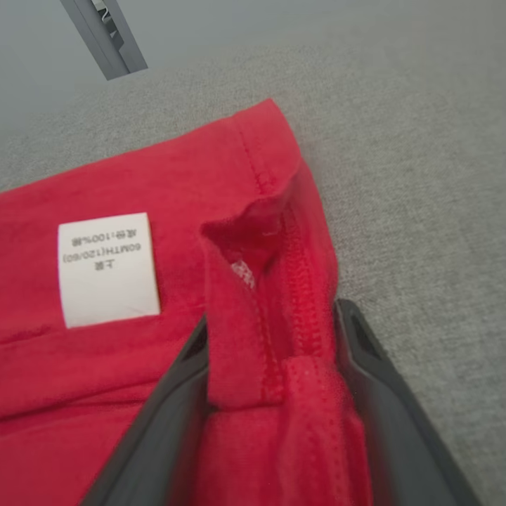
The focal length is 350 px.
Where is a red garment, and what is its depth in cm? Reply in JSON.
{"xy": [10, 392], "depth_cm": 10.0}
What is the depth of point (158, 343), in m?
0.101
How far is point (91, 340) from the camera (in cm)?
10.3
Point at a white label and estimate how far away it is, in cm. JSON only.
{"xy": [106, 264], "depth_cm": 10.5}
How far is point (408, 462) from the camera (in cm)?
6.1
